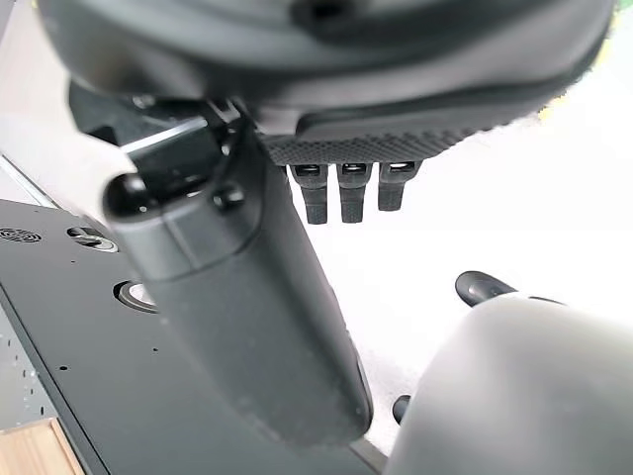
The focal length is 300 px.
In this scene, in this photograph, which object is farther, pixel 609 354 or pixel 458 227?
pixel 458 227

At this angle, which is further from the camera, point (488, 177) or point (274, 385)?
point (488, 177)

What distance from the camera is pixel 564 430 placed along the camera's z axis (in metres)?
0.120

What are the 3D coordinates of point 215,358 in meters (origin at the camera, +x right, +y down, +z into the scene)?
(-0.022, 0.024, 0.065)

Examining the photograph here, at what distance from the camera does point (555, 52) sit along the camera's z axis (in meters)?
0.048

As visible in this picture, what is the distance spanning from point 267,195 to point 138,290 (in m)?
0.881

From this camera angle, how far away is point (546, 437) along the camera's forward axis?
0.119m

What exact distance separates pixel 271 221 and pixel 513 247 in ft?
1.810

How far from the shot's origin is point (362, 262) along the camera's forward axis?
619 millimetres

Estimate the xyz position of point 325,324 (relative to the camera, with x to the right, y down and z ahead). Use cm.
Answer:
(0.2, 1.9, 7.4)

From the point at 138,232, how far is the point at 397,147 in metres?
0.066

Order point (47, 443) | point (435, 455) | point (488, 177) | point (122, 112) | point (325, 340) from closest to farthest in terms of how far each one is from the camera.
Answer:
point (122, 112)
point (325, 340)
point (435, 455)
point (47, 443)
point (488, 177)

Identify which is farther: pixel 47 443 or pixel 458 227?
pixel 458 227

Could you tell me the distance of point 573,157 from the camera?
0.463 metres

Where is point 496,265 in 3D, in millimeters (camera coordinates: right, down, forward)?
(308, 33, 507)

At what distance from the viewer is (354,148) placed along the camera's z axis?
8.5 cm

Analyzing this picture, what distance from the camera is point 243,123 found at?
0.199 feet

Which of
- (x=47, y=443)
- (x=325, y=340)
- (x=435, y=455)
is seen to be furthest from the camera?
(x=47, y=443)

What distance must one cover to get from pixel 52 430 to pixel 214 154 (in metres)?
0.543

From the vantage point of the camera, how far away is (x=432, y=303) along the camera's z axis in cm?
54.8

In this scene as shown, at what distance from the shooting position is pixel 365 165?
0.426 ft

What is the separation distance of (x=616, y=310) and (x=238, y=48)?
0.609m
